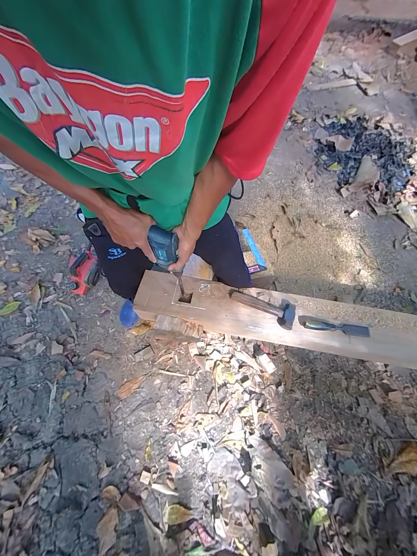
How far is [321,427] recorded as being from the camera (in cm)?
93.4

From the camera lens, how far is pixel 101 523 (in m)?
0.795

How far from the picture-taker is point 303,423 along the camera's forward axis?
3.100 ft

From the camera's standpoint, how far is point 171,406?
97.8 cm

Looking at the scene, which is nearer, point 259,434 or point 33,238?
point 259,434

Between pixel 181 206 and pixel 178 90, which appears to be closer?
pixel 178 90

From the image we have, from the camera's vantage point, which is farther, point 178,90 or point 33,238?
point 33,238

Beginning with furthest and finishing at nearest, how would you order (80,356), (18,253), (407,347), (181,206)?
(18,253), (80,356), (407,347), (181,206)

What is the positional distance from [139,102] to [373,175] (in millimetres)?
1918

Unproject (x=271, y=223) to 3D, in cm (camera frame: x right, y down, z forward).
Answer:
(42.3, -36.7, 142.0)

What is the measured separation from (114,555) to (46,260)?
1.389 meters

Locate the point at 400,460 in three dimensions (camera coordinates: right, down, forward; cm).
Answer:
(77.7, 74.0, 86.1)

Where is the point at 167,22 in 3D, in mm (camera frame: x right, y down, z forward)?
(-26, -163, 136)

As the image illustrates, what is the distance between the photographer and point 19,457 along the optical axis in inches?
35.36

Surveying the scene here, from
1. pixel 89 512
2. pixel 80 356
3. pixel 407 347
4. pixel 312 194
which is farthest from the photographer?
pixel 312 194

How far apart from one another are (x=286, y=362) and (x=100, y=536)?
3.228ft

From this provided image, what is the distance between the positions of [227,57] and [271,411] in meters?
1.144

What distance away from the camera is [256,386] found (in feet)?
3.319

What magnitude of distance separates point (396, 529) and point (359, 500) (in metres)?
0.123

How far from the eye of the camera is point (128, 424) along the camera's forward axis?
950 millimetres

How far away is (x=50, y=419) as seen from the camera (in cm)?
95.2

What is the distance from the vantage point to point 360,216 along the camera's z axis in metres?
1.440

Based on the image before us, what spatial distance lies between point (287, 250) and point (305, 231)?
0.672ft
